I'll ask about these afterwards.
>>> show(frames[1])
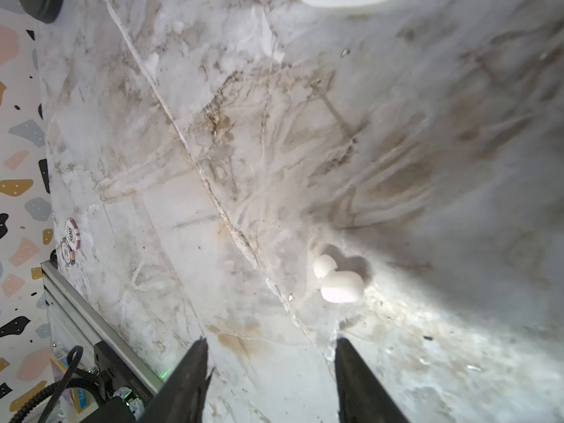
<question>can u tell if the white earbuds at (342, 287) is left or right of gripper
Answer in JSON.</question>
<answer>{"value": "right"}</answer>
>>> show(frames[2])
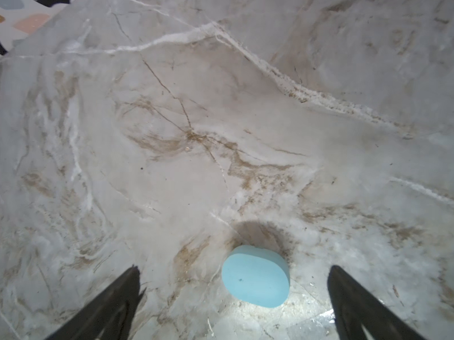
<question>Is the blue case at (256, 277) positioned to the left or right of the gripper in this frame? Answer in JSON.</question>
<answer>{"value": "right"}</answer>
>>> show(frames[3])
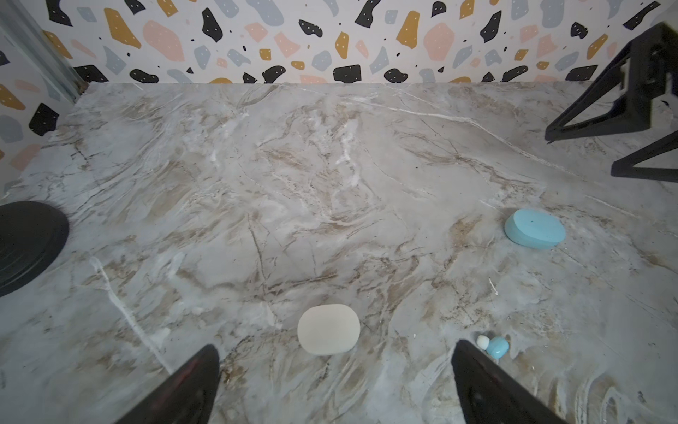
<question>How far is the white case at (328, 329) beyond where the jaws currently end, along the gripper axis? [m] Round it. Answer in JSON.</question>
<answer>{"value_m": 0.09}</answer>
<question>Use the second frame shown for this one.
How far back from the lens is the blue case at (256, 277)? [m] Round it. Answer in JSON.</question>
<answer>{"value_m": 0.16}</answer>
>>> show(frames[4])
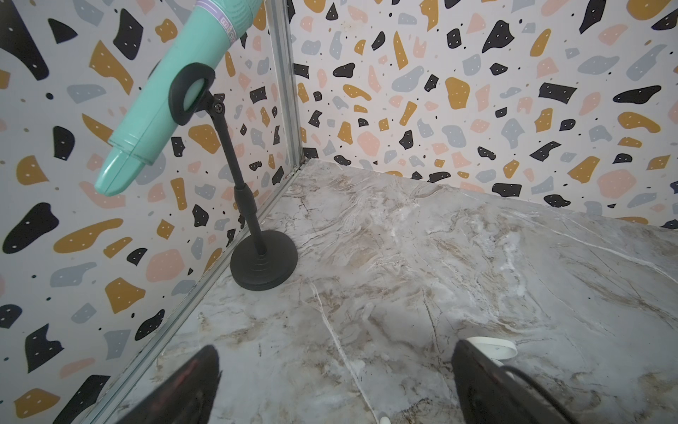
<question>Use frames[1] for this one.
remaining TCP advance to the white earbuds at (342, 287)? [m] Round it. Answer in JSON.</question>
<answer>{"value_m": 0.04}</answer>
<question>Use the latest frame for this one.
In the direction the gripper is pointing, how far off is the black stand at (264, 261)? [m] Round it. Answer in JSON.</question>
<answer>{"value_m": 0.26}</answer>
